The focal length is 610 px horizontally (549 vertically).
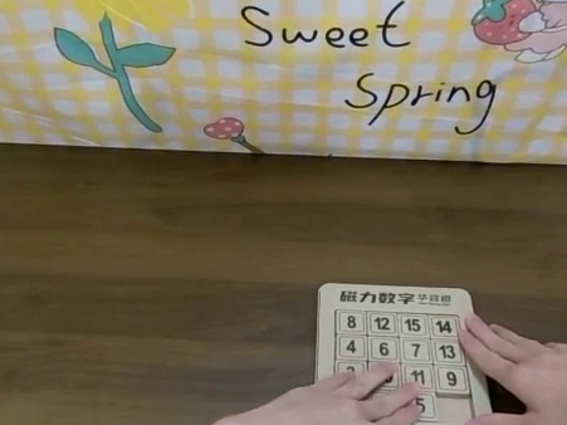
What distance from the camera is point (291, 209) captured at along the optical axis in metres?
0.690

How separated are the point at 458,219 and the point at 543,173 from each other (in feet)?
0.506

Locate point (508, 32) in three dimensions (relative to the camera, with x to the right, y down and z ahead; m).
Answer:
(0.217, -0.192, 0.586)

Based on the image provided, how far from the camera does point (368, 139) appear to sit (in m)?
0.712

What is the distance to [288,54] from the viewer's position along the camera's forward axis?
1.995 feet

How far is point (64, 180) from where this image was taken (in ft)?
2.398

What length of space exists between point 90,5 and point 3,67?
13.5 cm

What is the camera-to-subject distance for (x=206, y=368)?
21.49 inches

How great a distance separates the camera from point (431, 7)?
0.562 m

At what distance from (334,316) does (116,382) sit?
0.204 m

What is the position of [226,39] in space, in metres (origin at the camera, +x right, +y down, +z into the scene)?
(-0.055, -0.186, 0.595)

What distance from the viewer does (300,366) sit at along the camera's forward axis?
1.812ft

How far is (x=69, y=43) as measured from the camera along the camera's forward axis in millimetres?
642

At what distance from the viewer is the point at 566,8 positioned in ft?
1.849

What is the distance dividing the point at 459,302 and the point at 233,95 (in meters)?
0.334

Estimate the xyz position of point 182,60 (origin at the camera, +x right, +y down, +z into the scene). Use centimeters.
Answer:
(-10.2, -17.2, 62.5)
